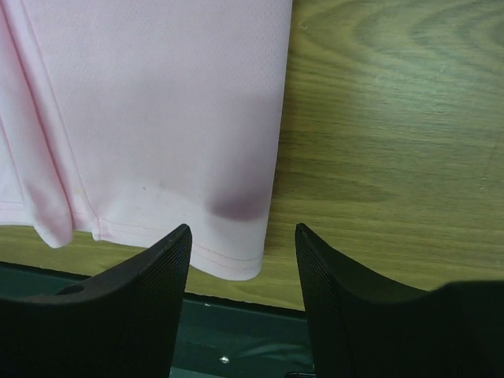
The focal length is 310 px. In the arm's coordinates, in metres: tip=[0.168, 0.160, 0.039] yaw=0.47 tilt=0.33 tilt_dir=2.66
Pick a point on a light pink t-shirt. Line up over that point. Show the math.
Light pink t-shirt: pixel (140, 106)
Going straight down, the gripper lands at: (248, 210)
Offset right in the image ≈ -0.053 m
Offset up in the image ≈ 0.050 m
Image right, in the arm's axes = (cos(yaw), sin(yaw)) = (cos(0.47), sin(0.47)) = (0.892, 0.453)
Image up, in the arm's axes = (-sin(yaw), cos(yaw)) = (-0.453, 0.892)
Move = offset right × image right + offset up × image up = -0.053 × (0.892, 0.453) + 0.050 × (-0.453, 0.892) = (-0.070, 0.021) m
Target = tip + move = (0.168, 0.160) + (-0.070, 0.021) = (0.098, 0.181) m
Distance to move = √((-0.070)² + 0.021²) = 0.073 m
Already lined up (within 0.02 m)? 0.073 ≥ 0.02, so no
